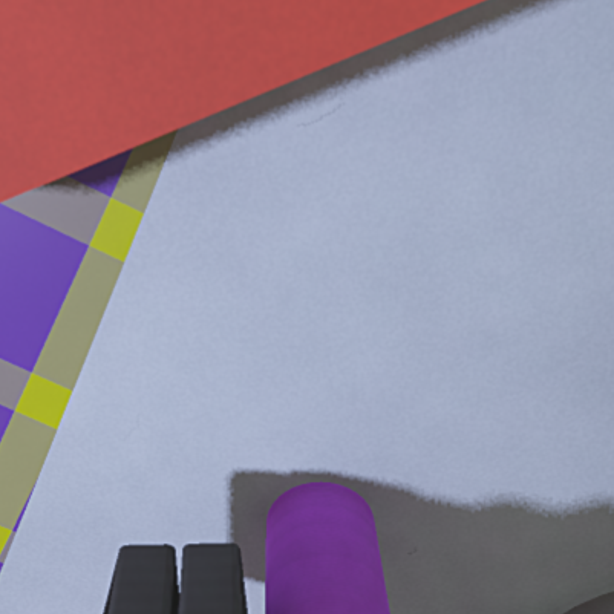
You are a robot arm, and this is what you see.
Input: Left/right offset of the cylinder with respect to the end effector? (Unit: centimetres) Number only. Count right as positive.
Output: 2.3
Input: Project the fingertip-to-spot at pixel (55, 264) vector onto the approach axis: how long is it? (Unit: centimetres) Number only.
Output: 2.6
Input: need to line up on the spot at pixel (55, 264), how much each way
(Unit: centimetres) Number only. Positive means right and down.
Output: -2.2, -5.0
